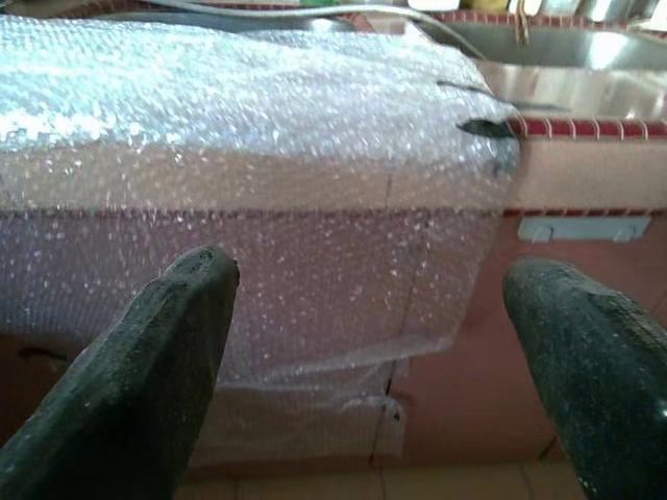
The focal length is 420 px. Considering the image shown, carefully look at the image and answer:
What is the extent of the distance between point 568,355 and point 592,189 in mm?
362

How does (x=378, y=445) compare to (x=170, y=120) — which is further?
(x=378, y=445)

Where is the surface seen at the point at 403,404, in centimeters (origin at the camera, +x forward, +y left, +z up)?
(64.7, -10.9, -25.2)

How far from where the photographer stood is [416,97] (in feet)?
0.990

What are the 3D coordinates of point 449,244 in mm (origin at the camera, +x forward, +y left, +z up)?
(371, -103, -1)

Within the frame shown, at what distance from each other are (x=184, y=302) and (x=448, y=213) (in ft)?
0.995

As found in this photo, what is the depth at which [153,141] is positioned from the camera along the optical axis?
0.284 metres

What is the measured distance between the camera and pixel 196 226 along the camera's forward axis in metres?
0.343

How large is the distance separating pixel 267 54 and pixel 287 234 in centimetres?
14.7

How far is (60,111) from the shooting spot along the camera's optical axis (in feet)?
0.909

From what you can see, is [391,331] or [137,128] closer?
[137,128]

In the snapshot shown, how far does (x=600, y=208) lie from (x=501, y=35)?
0.516 m

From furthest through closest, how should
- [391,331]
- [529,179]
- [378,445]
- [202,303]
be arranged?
[378,445], [391,331], [529,179], [202,303]

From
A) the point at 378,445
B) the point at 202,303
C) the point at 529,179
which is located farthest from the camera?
the point at 378,445

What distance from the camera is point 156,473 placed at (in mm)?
63

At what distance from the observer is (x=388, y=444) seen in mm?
746

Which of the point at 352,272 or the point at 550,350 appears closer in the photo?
the point at 550,350

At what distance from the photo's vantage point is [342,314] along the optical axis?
419mm

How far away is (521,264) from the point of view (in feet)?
0.324

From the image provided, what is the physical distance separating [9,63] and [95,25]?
10.9 cm

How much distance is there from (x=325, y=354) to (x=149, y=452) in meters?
0.422

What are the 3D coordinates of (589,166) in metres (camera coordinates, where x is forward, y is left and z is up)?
(0.356, -0.220, 0.066)

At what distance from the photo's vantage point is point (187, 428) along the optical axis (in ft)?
0.233
